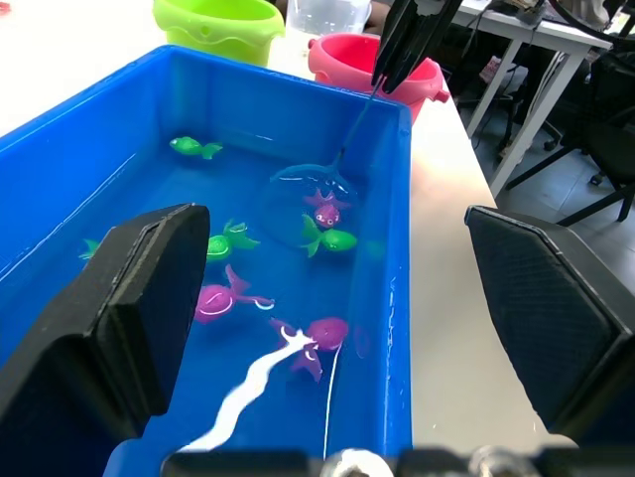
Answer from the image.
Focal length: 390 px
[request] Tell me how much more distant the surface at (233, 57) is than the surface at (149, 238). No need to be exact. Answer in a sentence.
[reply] The depth of the surface at (233, 57) exceeds that of the surface at (149, 238) by 26 centimetres.
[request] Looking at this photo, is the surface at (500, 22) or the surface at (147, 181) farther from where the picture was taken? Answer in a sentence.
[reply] Between the surface at (500, 22) and the surface at (147, 181), the more distant from the lens is the surface at (500, 22).
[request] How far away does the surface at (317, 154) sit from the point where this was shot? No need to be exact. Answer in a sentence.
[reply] By my estimate, the surface at (317, 154) is 30 centimetres from the camera.
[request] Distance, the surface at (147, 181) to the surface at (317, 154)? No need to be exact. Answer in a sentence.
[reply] The distance of the surface at (147, 181) from the surface at (317, 154) is about 13 centimetres.
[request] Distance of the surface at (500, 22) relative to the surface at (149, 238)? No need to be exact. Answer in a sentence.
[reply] The vector from the surface at (149, 238) to the surface at (500, 22) has a length of 121 centimetres.
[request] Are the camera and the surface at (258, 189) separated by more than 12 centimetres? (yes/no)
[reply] Yes
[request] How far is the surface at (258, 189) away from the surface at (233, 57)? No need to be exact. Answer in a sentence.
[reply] The estimated distance from the surface at (233, 57) to the surface at (258, 189) is 13 centimetres.
